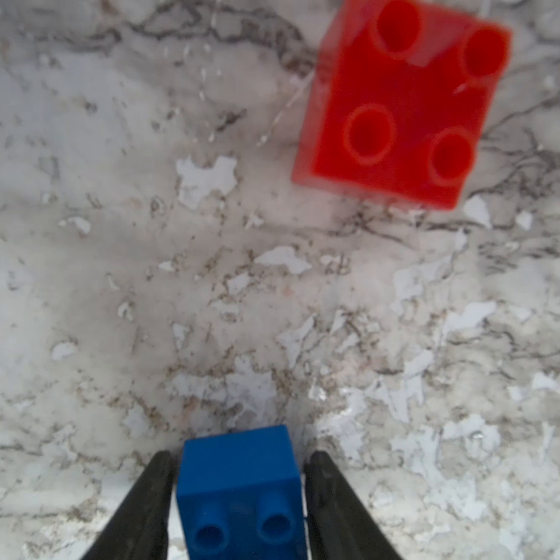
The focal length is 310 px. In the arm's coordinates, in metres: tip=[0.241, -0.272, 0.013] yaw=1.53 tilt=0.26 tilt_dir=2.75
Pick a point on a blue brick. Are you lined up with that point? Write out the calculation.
Blue brick: at (238, 488)
Where the gripper would land: (237, 463)
Offset right in the image ≈ -0.001 m
Offset up in the image ≈ 0.009 m, after correcting for the viewing angle (in raw pixels, the point is below the landing spot)
Image right, in the arm's axes = (cos(yaw), sin(yaw)) = (cos(1.53), sin(1.53)) = (0.041, 0.999)
Image up, in the arm's axes = (-sin(yaw), cos(yaw)) = (-0.999, 0.041)
Move = offset right * image right + offset up * image up = -0.001 * (0.041, 0.999) + 0.009 * (-0.999, 0.041) = (-0.009, -0.001) m
Goal = tip + move = (0.241, -0.272) + (-0.009, -0.001) = (0.232, -0.273) m
Distance to move = sqrt((-0.009)^2 + (-0.001)^2) = 0.009 m
Lined up (within 0.02 m)? 0.009 < 0.02, so yes
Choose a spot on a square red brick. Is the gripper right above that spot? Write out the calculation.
Square red brick: at (400, 106)
Where the gripper would land: (237, 463)
Offset right in the image ≈ 0.030 m
Offset up in the image ≈ 0.088 m
Image right, in the arm's axes = (cos(yaw), sin(yaw)) = (cos(1.53), sin(1.53)) = (0.041, 0.999)
Image up, in the arm's axes = (-sin(yaw), cos(yaw)) = (-0.999, 0.041)
Move = offset right * image right + offset up * image up = 0.030 * (0.041, 0.999) + 0.088 * (-0.999, 0.041) = (-0.087, 0.034) m
Goal = tip + move = (0.241, -0.272) + (-0.087, 0.034) = (0.154, -0.238) m
Distance to move = sqrt((-0.087)^2 + 0.034^2) = 0.093 m
Lined up (within 0.02 m)? 0.093 >= 0.02, so no
